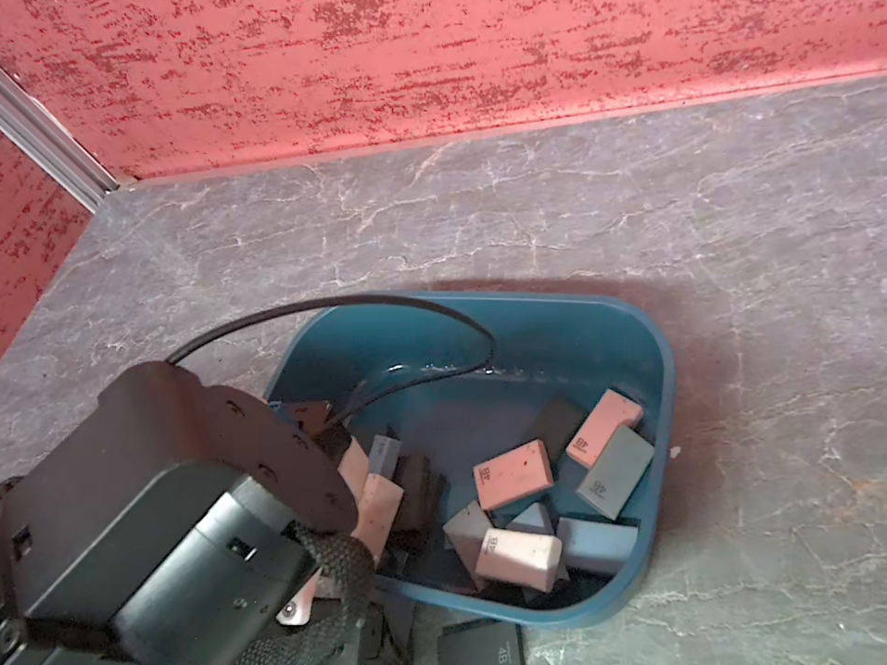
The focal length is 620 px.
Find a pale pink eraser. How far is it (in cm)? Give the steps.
Position in the image: (618, 413)
Opposite edges: (580, 462), (628, 399)
Apparent size = √((628 - 580)² + (462 - 399)²) = 79 px
Physical size ≈ 4.5 cm
Distance from the camera = focal length · physical size / apparent size = 620 · 4.5 / 79 = 35.3 cm
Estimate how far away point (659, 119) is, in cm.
49.5
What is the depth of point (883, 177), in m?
0.403
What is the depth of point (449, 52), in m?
0.529
